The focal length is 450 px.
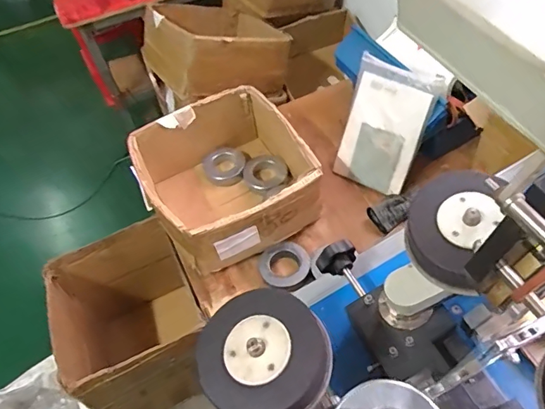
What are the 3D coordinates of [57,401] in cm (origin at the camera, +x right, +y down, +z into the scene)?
(-53.7, 49.4, 116.4)

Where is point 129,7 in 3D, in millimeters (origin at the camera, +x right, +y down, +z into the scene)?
(-508, -703, 1643)

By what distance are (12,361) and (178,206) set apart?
1173 mm

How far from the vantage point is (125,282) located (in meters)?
1.21

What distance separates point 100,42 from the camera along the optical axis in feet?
6.61

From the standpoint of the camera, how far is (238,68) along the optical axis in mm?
1230

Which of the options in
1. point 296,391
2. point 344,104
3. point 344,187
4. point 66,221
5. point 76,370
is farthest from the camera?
point 66,221

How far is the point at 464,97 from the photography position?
1045 millimetres

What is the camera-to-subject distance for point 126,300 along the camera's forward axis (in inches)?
51.62

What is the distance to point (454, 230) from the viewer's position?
483 mm

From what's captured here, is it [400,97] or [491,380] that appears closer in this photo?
[491,380]

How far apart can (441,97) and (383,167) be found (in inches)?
7.86

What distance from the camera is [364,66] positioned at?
101.3 cm

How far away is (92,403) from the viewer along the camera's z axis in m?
0.94

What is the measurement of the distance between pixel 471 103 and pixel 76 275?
97.6 centimetres

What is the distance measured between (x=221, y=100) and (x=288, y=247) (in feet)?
1.26

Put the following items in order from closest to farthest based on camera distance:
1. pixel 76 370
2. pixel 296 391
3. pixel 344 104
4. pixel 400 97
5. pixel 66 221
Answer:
1. pixel 296 391
2. pixel 76 370
3. pixel 400 97
4. pixel 344 104
5. pixel 66 221

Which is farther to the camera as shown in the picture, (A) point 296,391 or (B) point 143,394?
(B) point 143,394

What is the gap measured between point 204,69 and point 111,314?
2.385ft

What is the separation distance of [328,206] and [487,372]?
54.9 centimetres

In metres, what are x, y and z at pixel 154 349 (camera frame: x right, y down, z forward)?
(-0.228, 0.282, 0.893)

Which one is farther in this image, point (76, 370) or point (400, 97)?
point (400, 97)

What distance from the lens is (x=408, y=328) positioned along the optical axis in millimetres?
588
